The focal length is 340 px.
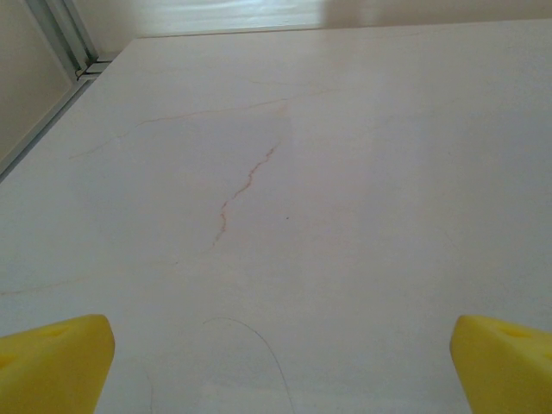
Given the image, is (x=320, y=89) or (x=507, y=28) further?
(x=507, y=28)

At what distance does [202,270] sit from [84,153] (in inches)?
6.32

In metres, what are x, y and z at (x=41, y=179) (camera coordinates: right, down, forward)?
(-0.178, -0.020, 0.254)

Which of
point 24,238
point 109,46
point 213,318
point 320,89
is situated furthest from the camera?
point 109,46

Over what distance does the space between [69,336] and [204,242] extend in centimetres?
12.4

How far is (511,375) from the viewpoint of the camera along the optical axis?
0.07 m

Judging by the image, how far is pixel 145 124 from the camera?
0.959 ft

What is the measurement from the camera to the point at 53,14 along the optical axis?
15.37 inches

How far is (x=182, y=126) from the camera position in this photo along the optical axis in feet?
0.94

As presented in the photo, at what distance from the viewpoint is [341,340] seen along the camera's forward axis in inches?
6.17

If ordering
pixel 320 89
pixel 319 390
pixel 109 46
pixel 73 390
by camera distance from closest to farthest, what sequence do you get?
1. pixel 73 390
2. pixel 319 390
3. pixel 320 89
4. pixel 109 46

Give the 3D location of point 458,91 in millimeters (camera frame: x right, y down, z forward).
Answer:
(154, -97, 285)

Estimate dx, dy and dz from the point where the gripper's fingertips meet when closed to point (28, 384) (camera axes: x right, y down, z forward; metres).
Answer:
(-0.050, 0.000, -0.028)

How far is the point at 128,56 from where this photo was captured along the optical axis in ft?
1.29

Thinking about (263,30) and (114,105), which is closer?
(114,105)

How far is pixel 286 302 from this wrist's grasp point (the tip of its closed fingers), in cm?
8.0

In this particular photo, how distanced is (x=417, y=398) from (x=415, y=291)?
4.9 cm

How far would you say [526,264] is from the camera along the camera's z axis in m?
0.17

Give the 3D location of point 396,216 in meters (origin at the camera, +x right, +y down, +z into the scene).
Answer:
(0.071, 0.006, 0.202)

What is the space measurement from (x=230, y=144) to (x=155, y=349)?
0.16 meters

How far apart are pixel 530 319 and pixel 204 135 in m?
0.24

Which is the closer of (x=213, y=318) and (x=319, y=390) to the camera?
(x=319, y=390)

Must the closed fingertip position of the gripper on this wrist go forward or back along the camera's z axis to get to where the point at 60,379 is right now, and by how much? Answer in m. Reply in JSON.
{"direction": "back", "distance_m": 0.019}

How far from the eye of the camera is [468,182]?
0.705 ft

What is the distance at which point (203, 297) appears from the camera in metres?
0.18

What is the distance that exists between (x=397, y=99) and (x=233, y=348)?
235mm

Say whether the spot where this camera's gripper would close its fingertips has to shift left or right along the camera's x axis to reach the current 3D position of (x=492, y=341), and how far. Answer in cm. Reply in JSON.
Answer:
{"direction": "right", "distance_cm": 4.8}
